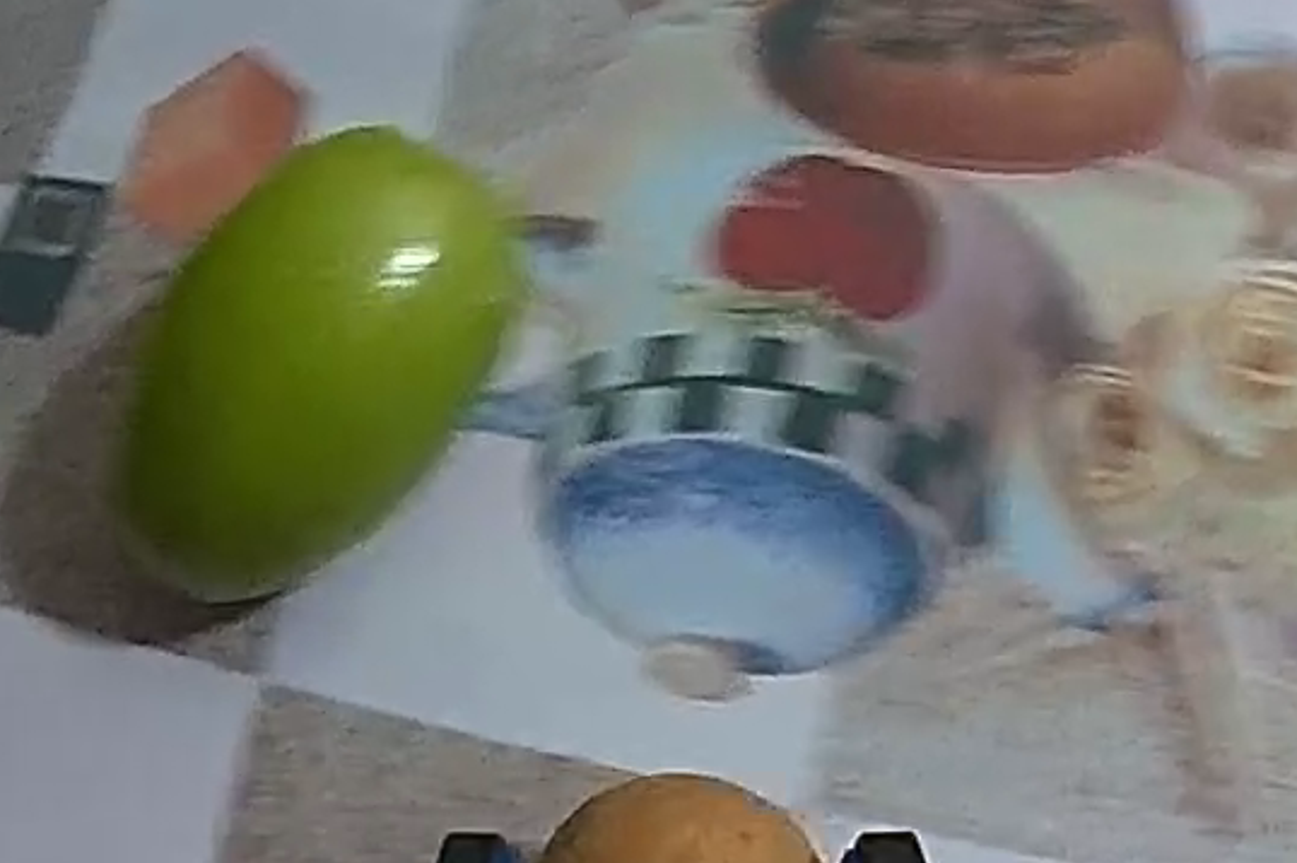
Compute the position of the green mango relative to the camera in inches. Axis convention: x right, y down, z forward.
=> (-1.4, -0.4, 5.8)
